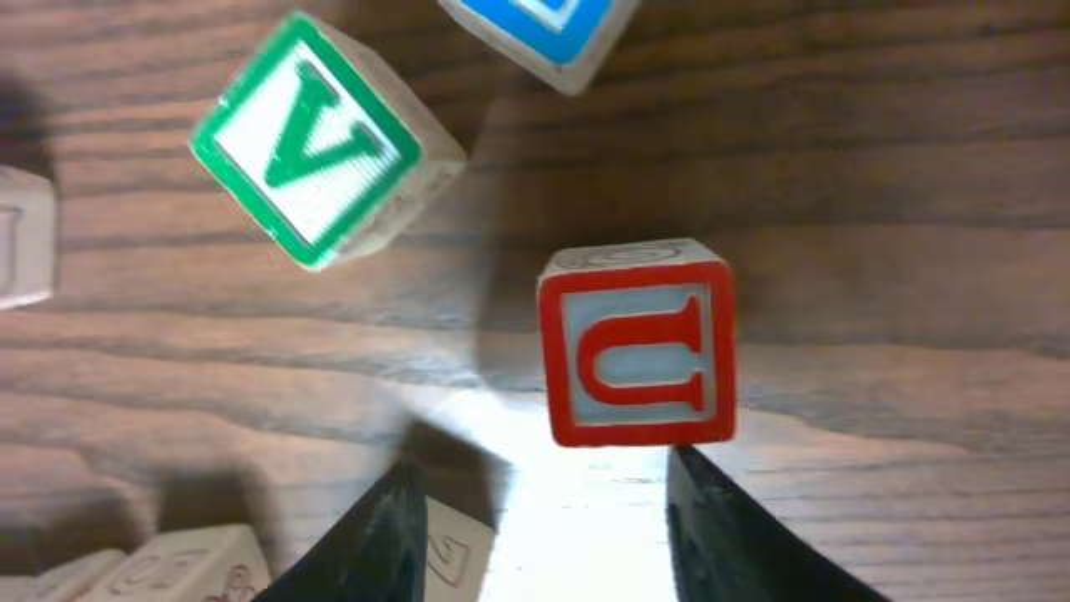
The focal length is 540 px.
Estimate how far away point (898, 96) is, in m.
0.101
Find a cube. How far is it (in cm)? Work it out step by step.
Location: (30, 203)
Edge pixels: (28, 174), (28, 303)
Apparent span = 303 - 174 = 129 px
Physical span ≈ 3.0 cm
Depth = focal length · physical span / apparent span = 540 · 3.0 / 129 = 12.6 cm
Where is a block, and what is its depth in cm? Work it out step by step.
Location: (632, 298)
Edge pixels: (543, 345), (733, 340)
Apparent span = √((733 - 543)² + (345 - 340)²) = 190 px
Physical span ≈ 2.9 cm
Depth = focal length · physical span / apparent span = 540 · 2.9 / 190 = 8.2 cm
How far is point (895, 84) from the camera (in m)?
0.101
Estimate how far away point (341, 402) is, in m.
0.128
